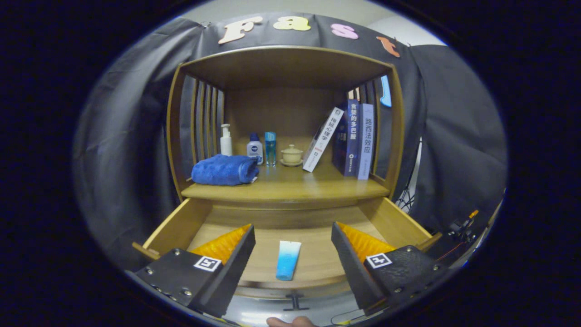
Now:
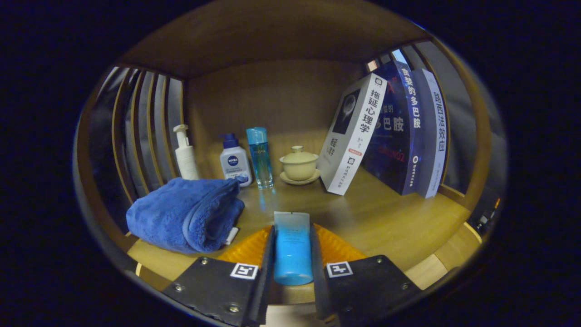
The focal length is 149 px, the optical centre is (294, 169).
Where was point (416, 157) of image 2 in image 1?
[351, 155]
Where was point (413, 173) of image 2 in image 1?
[350, 164]
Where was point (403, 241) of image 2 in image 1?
[330, 188]
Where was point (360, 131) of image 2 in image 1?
[321, 139]
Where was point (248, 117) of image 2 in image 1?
[265, 124]
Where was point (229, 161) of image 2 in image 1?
[252, 148]
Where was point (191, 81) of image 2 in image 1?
[229, 93]
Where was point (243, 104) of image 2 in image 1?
[263, 116]
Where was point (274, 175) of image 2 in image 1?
[277, 159]
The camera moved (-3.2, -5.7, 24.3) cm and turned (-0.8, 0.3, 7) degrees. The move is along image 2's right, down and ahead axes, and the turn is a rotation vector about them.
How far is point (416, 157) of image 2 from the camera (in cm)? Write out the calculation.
Same point in image 1: (351, 155)
Lens distortion: too large to triangulate
Depth ~ 17.9 cm
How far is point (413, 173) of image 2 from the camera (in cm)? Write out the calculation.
Same point in image 1: (350, 164)
Lens distortion: too large to triangulate
Depth ~ 18.9 cm
